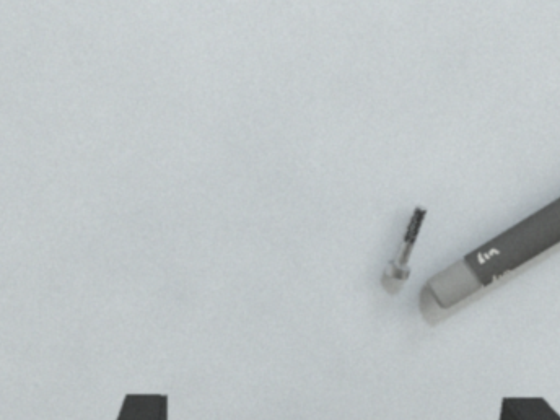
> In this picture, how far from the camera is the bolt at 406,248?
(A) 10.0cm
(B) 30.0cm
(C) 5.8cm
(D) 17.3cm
(D)
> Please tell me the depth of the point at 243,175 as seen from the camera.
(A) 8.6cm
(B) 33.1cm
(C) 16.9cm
(C)
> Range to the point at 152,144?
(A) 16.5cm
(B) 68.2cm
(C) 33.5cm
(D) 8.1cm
(A)
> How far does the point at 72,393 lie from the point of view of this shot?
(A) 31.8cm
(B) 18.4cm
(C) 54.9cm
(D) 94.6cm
(B)
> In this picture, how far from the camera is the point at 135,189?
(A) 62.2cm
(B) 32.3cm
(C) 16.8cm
(C)
